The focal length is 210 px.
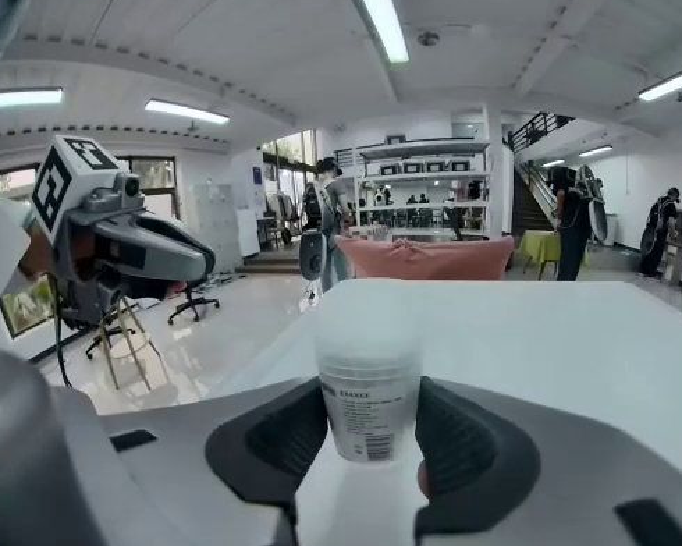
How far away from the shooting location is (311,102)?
3025 millimetres

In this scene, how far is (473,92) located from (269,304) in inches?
170.93

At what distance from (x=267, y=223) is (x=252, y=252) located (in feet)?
3.49

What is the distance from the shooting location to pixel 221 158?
4345 mm

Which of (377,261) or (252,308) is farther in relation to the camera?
(252,308)

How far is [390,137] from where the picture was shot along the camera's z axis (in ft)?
8.88

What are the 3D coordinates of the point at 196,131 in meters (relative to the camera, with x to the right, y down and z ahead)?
(-2.902, -2.727, 3.387)

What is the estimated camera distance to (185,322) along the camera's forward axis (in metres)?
2.37

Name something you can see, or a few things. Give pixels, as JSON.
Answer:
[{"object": "upright cotton swab container", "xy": [368, 390]}]

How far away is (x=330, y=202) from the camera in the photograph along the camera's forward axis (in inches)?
77.16

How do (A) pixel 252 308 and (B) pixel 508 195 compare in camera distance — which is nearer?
(A) pixel 252 308

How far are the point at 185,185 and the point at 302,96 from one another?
9.245 ft

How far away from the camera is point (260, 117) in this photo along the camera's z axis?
10.219 ft

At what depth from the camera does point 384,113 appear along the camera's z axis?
299.5 cm

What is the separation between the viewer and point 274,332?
203.5 cm

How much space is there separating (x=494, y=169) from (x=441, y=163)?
90.4 centimetres

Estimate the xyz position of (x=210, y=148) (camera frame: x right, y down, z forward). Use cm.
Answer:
(-291.5, -269.0, 398.9)
